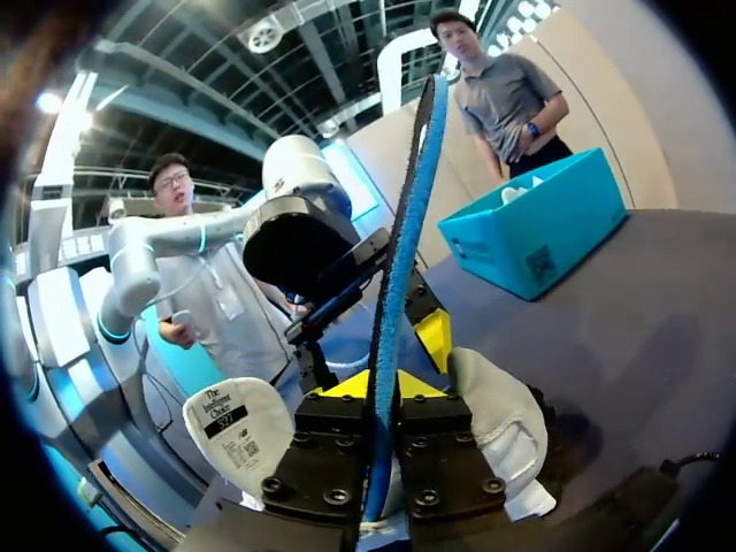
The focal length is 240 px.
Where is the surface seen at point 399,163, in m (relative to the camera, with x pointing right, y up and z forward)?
(0.124, 0.993, 1.856)

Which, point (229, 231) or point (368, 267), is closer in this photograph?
point (368, 267)

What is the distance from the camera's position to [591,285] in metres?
0.230

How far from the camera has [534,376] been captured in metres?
0.190

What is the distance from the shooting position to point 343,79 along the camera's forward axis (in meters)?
3.955

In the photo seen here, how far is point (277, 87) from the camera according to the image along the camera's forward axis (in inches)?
137.42

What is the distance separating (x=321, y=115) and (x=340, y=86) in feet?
3.192

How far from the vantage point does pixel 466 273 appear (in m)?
0.586

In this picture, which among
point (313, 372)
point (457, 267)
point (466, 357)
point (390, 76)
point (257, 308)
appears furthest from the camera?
point (390, 76)

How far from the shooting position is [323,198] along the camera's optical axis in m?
0.219

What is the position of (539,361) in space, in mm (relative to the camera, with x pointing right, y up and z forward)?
(158, -81, 201)

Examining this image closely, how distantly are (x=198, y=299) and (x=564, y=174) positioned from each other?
3.139ft

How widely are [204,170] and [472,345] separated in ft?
22.077

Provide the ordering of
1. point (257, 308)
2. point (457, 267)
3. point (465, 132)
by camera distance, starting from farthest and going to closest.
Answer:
point (465, 132) → point (257, 308) → point (457, 267)

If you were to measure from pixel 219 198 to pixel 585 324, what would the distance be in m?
7.543

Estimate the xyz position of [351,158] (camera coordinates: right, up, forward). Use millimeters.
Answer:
(-273, 1018, 1787)

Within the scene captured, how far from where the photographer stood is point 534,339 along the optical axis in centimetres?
23.6

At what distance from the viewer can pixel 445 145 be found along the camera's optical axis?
69.66 inches

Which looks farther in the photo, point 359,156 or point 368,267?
point 359,156

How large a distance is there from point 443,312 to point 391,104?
610.6 cm

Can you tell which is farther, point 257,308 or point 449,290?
point 257,308

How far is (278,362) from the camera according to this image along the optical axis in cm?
79.6

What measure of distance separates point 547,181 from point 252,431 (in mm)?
427
